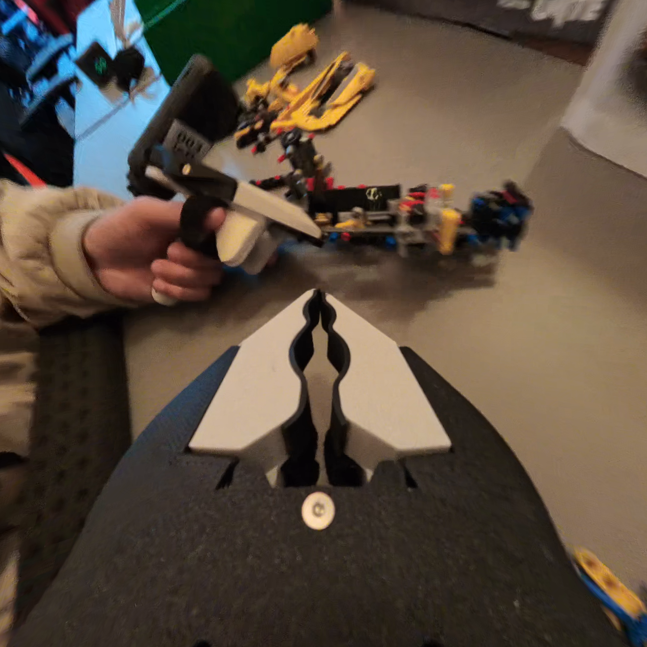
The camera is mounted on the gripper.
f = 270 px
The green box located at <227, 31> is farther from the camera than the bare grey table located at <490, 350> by 21.5 cm.
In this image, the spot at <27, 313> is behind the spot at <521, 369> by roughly 10.8 cm.
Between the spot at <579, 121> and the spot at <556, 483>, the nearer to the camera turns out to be the spot at <556, 483>.
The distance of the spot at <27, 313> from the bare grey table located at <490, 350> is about 41.8 cm.
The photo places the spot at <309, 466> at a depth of 18.3 cm.
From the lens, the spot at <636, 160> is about 18.1 cm away.
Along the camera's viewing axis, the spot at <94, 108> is 62.5 cm out.
